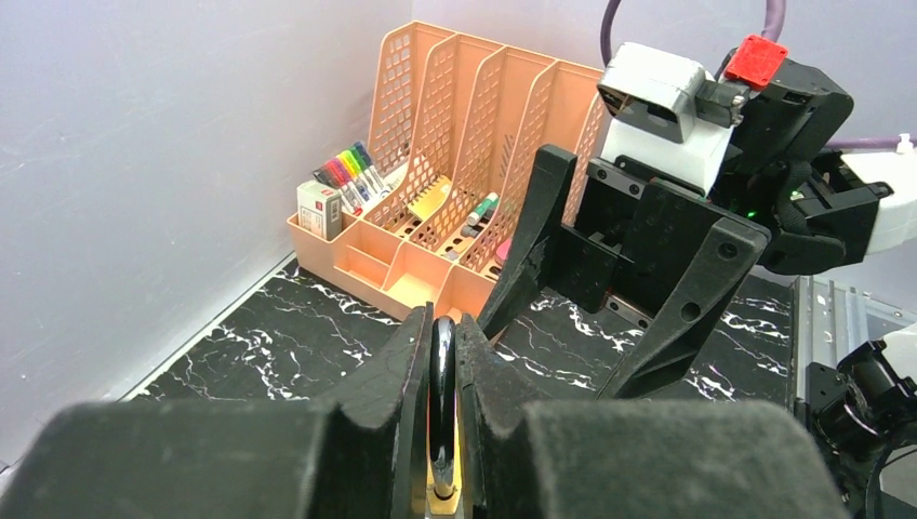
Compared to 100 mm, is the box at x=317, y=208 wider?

no

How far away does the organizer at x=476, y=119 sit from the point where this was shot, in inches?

27.2 in or so.

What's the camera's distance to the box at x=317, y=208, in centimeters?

64.6 cm.

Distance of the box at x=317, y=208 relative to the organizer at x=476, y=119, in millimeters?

Best guess: 264 mm.

